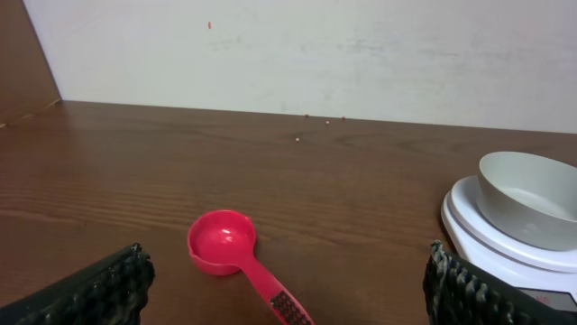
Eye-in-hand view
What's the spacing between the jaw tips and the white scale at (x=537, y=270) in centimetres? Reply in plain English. Looks like 29cm.
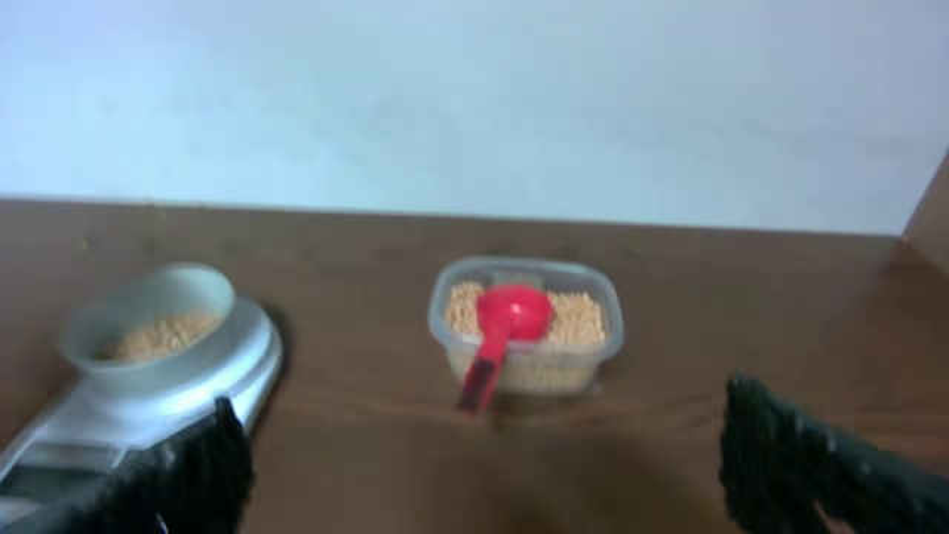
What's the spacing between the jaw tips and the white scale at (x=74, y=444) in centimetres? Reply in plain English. Looks like 39cm.
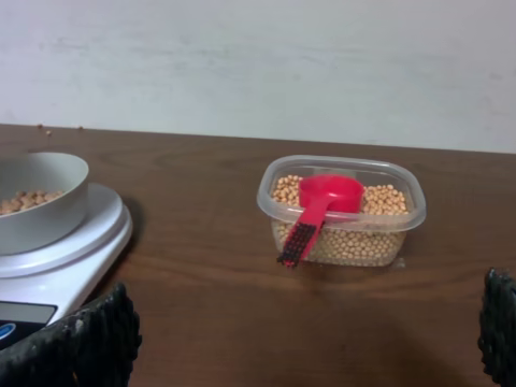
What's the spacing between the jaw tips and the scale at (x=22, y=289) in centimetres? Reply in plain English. Looks like 30cm.
